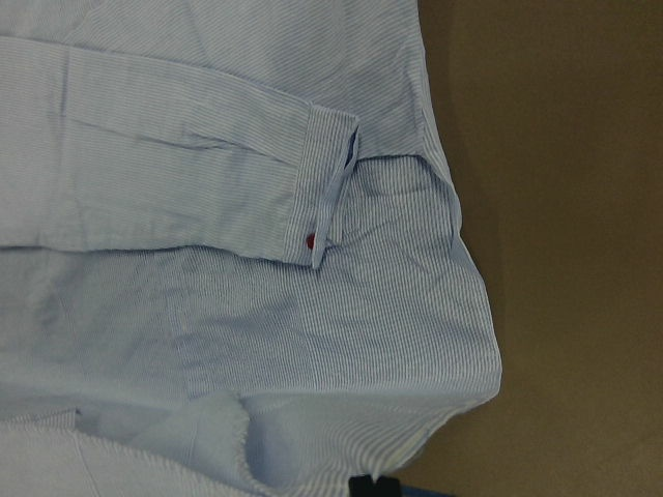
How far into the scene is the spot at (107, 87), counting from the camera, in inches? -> 15.9
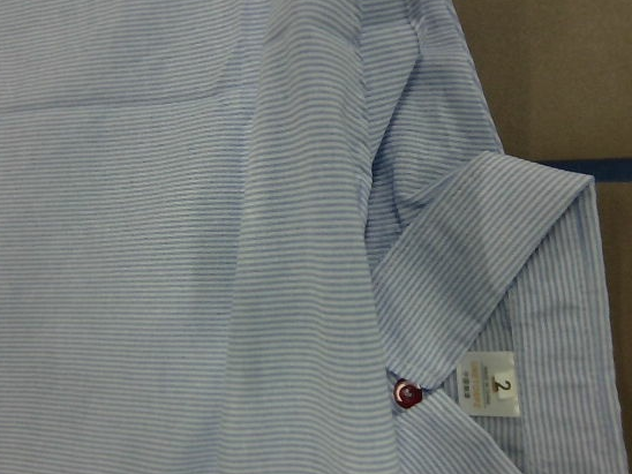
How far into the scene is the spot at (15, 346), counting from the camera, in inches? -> 11.6
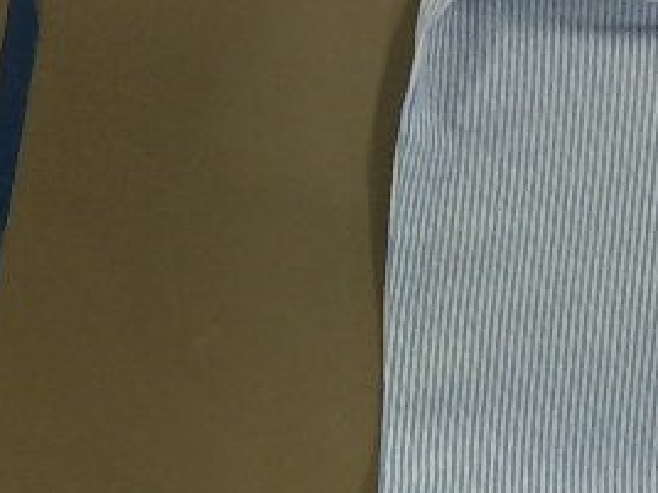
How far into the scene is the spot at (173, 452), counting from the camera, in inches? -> 13.4
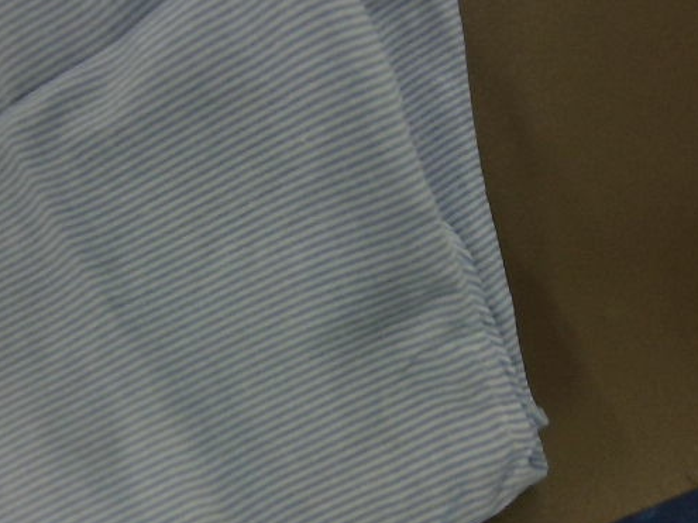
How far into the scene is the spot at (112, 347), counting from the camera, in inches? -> 6.9
